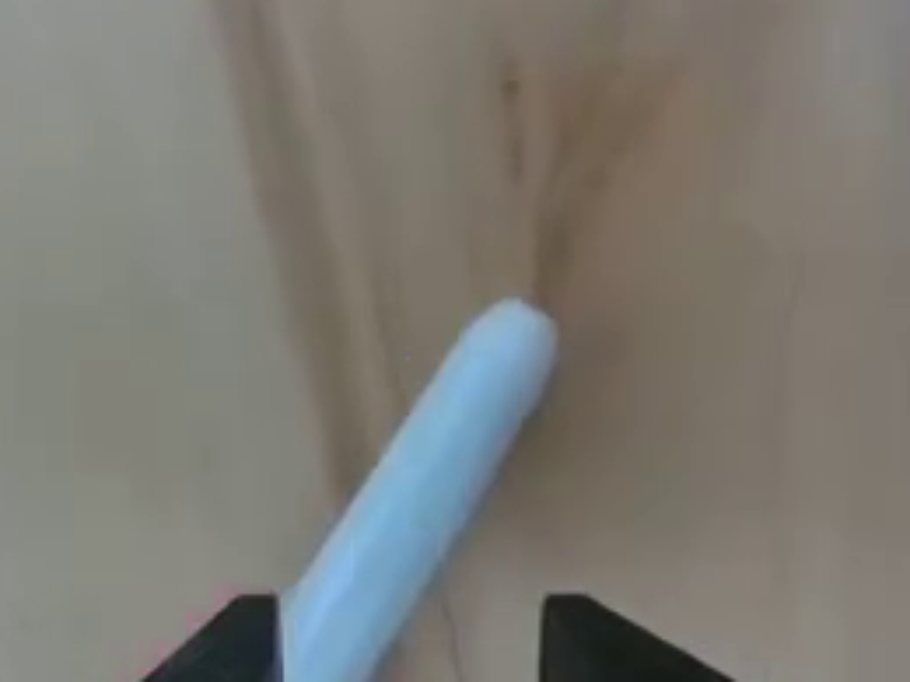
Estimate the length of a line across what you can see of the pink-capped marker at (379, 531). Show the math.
Real size ≈ 1.1 cm
Opposite edges: (347, 510), (435, 568)
Size in the image = √((435 − 347)² + (568 − 510)²) = 105 px
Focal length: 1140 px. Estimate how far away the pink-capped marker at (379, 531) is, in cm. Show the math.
Depth = focal length × real size ÷ size in the image = 1140 × 1.1 ÷ 105 = 11.9 cm
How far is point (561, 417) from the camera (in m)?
0.123
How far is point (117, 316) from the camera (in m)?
0.125
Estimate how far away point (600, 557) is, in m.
0.127
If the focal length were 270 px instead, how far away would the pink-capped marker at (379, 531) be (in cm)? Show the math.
Depth = focal length × real size ÷ size in the image = 270 × 1.1 ÷ 105 = 2.8 cm
